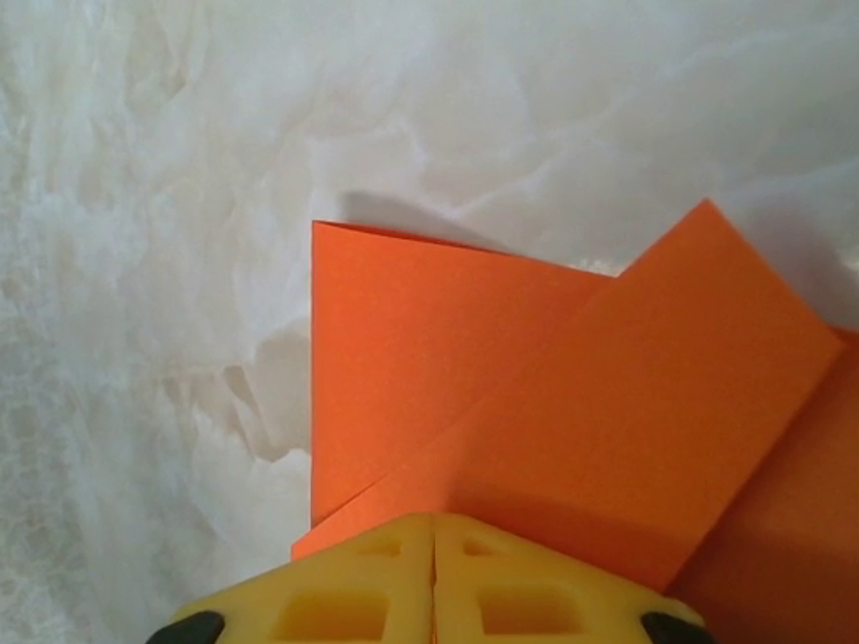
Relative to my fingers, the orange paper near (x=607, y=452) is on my right.
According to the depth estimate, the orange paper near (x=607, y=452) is 0.07 meters from the camera.
